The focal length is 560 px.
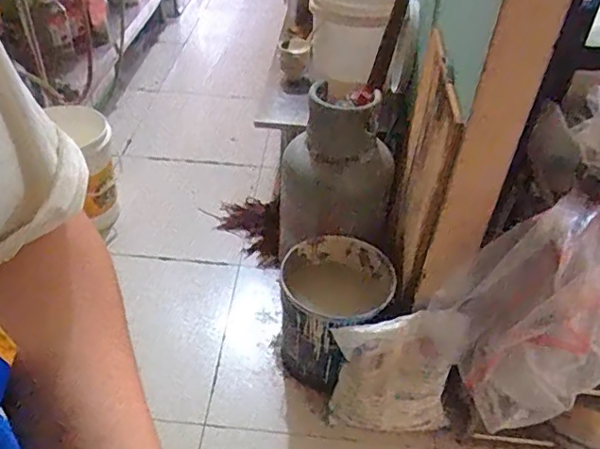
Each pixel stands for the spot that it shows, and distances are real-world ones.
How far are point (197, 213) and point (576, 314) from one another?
1.376 metres

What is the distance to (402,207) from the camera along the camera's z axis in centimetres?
138.1

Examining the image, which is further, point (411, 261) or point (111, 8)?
point (111, 8)

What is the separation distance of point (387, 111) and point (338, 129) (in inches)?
8.41

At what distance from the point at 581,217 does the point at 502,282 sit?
19.2cm

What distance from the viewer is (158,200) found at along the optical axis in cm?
214.8

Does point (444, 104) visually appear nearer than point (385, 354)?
Yes

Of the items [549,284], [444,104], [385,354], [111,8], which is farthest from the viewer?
[111,8]

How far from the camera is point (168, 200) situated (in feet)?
6.970

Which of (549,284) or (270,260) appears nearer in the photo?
(549,284)

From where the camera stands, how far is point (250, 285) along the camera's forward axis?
178.1cm

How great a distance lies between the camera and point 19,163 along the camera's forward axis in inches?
13.15

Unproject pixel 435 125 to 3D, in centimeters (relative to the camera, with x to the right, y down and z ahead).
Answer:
(30.0, -21.9, 126.1)

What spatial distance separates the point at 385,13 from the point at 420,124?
0.576 metres

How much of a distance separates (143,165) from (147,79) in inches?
24.78

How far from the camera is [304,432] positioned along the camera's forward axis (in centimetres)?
147.4

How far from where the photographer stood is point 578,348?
3.367 feet

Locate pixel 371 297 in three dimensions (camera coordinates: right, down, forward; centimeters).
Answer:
(18.6, 19.1, 145.9)

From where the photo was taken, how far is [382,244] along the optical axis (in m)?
1.421

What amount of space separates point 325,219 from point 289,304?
0.943ft

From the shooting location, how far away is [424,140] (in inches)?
51.31

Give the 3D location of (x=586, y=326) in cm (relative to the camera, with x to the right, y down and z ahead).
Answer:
(51.3, 18.4, 101.5)

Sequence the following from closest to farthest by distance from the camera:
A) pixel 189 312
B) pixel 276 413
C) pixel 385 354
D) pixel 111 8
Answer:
pixel 385 354 → pixel 276 413 → pixel 189 312 → pixel 111 8
